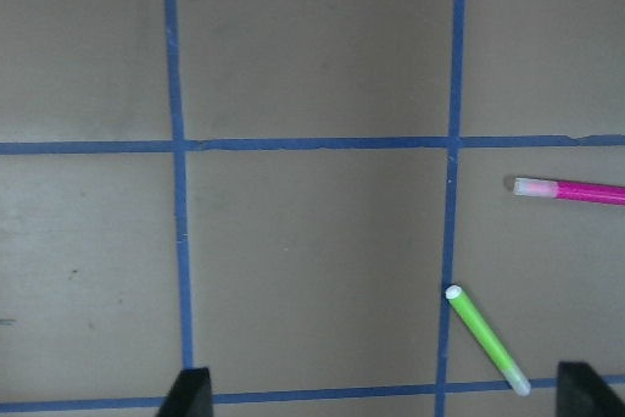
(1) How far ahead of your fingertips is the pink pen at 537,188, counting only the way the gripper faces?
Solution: Still 351 mm.
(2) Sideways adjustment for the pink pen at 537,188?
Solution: It's 167 mm to the right.
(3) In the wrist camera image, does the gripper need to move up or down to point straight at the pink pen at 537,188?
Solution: Nudge it up.
